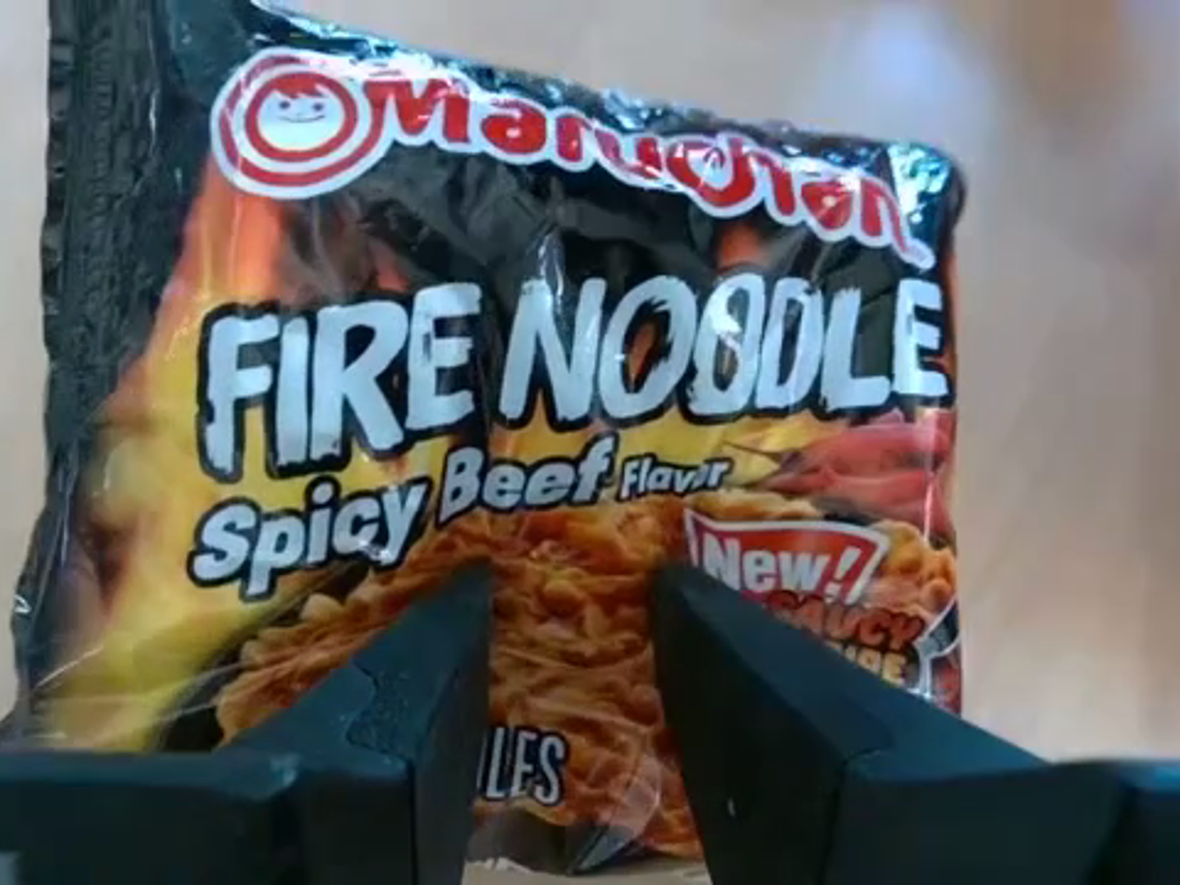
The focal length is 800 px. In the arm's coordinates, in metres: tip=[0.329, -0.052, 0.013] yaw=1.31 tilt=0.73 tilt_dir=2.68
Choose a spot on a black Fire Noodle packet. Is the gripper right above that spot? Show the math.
Black Fire Noodle packet: at (512, 468)
Where the gripper would land: (567, 589)
Gap right in the image: about -0.011 m
Gap up in the image: about 0.010 m
Image right, in the arm's axes = (cos(yaw), sin(yaw)) = (cos(1.31), sin(1.31)) = (0.258, 0.966)
Image up, in the arm's axes = (-sin(yaw), cos(yaw)) = (-0.966, 0.258)
Move = gap right * image right + gap up * image up = -0.011 * (0.258, 0.966) + 0.010 * (-0.966, 0.258) = (-0.012, -0.008) m
New position = tip + move = (0.329, -0.052) + (-0.012, -0.008) = (0.317, -0.060) m
Length of the move = sqrt((-0.012)^2 + (-0.008)^2) = 0.014 m
Lined up (within 0.02 m)? 0.014 < 0.02, so yes
